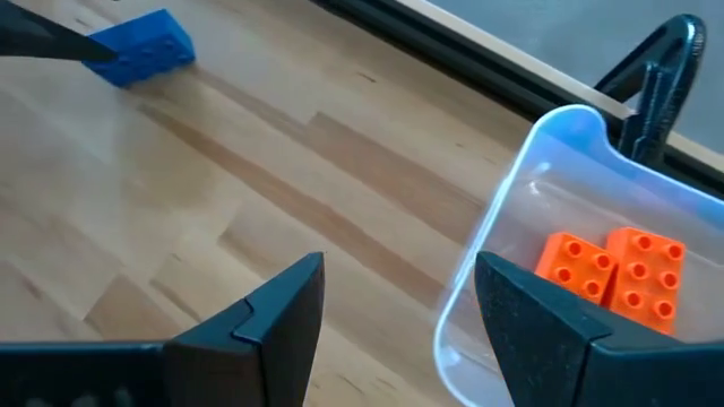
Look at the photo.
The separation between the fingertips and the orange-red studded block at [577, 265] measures 144mm.
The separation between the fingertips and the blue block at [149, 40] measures 242mm.
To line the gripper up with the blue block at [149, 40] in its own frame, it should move 158mm left and 74mm up.
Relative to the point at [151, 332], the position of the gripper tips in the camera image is higher.
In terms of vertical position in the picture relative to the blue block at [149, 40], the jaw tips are further down.
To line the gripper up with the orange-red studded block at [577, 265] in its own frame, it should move 106mm right and 48mm down.
